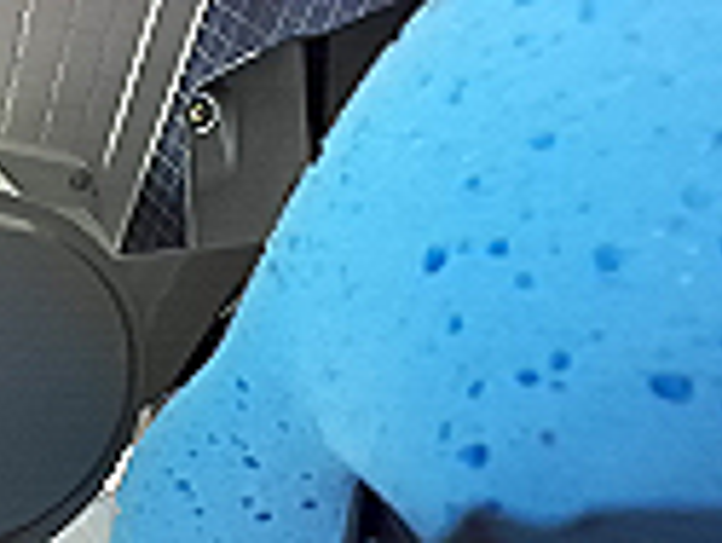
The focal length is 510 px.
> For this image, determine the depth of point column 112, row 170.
117.2 cm.
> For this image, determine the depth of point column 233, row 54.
103.1 cm.
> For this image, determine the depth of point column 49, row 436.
18.3 cm.
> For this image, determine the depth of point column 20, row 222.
17.0 cm.
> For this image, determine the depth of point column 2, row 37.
93.2 cm.
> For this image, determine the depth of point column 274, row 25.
97.3 cm.
